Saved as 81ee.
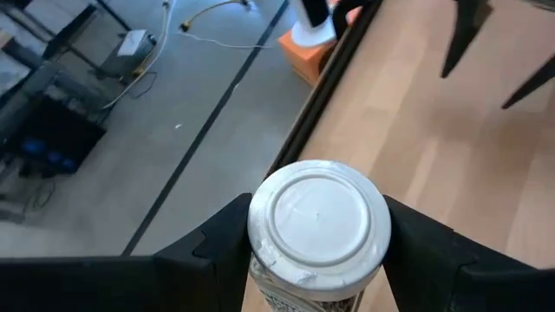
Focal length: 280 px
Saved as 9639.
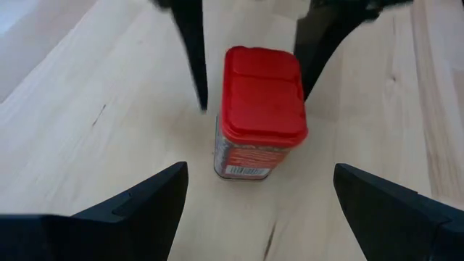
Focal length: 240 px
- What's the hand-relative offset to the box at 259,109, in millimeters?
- 4 mm right, 24 mm up, 27 mm forward
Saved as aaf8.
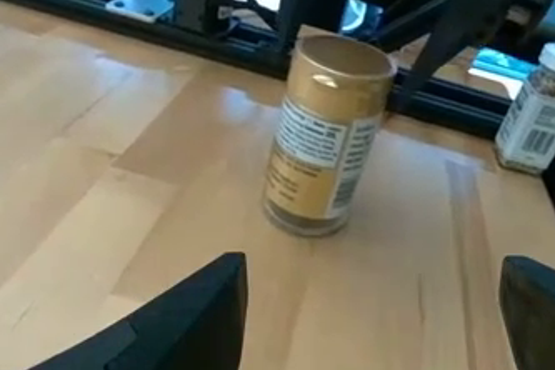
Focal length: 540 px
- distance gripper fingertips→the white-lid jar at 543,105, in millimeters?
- 393 mm
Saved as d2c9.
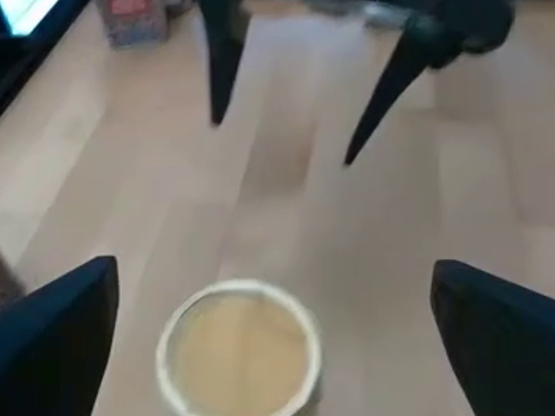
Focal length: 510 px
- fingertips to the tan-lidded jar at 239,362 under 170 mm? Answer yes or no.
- yes
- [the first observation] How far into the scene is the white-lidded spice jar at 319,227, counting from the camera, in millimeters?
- 86 mm
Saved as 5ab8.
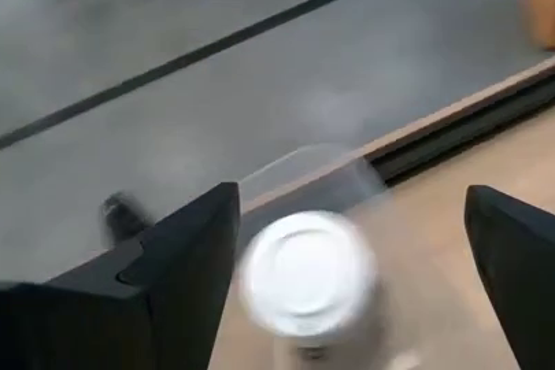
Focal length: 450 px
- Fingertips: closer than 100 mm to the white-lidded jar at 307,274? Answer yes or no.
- yes
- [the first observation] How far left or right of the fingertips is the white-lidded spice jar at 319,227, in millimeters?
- 2 mm right
